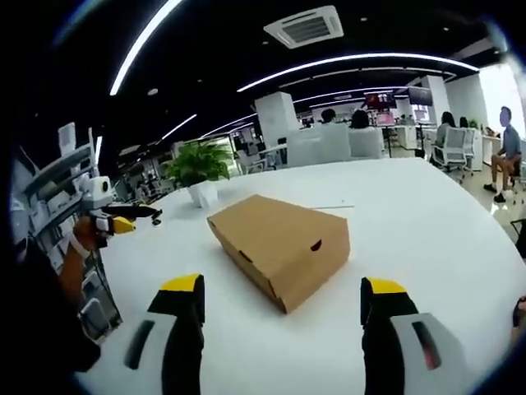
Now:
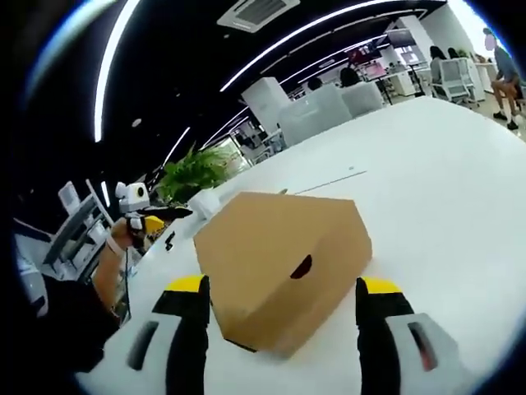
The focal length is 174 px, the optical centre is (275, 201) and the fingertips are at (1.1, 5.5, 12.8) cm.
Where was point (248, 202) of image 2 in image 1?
[262, 203]
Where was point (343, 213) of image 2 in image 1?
[339, 225]
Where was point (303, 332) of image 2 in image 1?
[296, 299]
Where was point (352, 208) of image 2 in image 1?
[345, 224]
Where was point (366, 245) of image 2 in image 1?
[347, 250]
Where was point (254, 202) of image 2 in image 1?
[267, 204]
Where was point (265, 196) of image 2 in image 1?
[277, 202]
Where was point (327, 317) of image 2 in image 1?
[316, 292]
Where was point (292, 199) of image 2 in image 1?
[300, 209]
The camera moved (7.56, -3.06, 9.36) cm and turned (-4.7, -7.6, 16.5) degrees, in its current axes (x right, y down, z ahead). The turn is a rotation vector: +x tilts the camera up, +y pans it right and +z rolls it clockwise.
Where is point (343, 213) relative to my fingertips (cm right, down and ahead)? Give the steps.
In image 1: (339, 225)
Lens distortion: too large to triangulate
Estimated depth ≈ 14.4 cm
Right of the camera ≈ 6.0 cm
Down from the camera ≈ 1.0 cm
Offset = (right, down, depth) - fingertips = (6.0, 1.0, 14.4) - (1.1, 5.5, 12.8) = (4.9, -4.5, 1.6) cm
Between the fingers? no
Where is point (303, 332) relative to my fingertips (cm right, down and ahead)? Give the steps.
In image 1: (296, 299)
Lens distortion: too large to triangulate
Estimated depth ≈ 13.3 cm
Right of the camera ≈ 2.7 cm
Down from the camera ≈ 12.8 cm
Offset = (right, down, depth) - fingertips = (2.7, 12.8, 13.3) - (1.1, 5.5, 12.8) = (1.6, 7.3, 0.5) cm
Between the fingers? no
